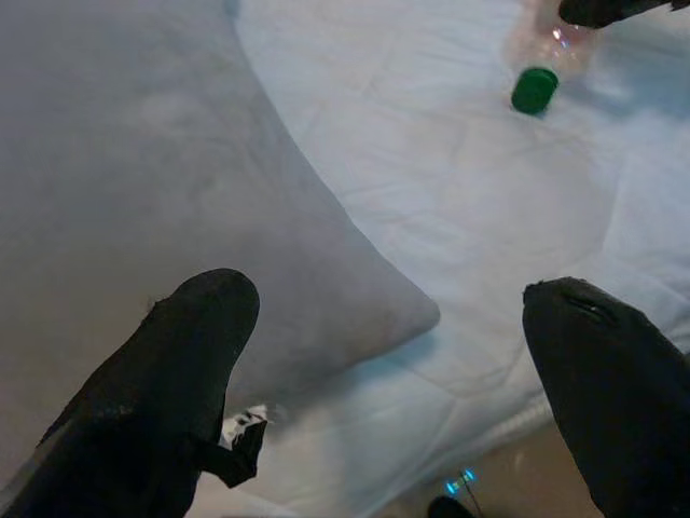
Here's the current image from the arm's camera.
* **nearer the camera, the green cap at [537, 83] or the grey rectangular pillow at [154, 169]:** the grey rectangular pillow
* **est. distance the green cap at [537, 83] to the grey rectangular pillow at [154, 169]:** 28.0 centimetres
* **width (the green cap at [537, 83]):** 2.8 centimetres
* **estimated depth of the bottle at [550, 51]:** 37.3 centimetres
